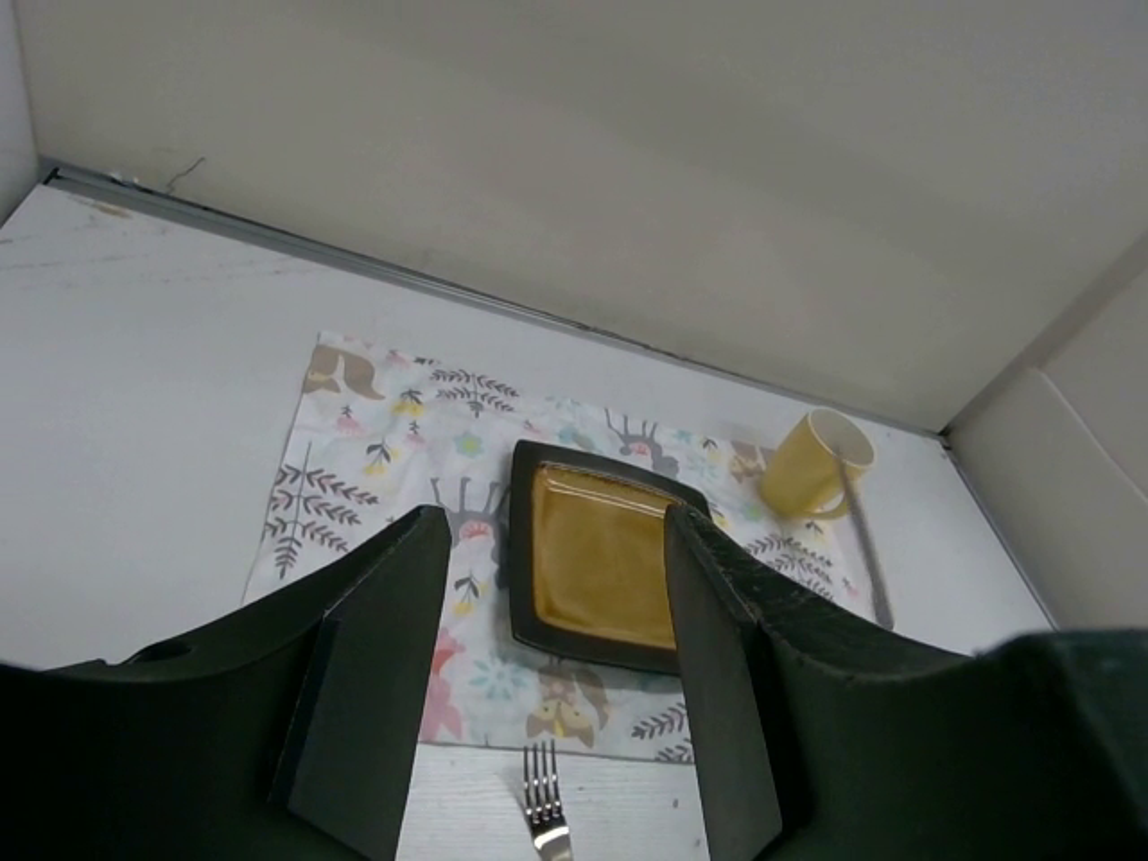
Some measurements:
need width of the yellow cup
(Unit: inches)
Answer: 2.9
How long is the yellow cup in reality in inches?
Answer: 4.8
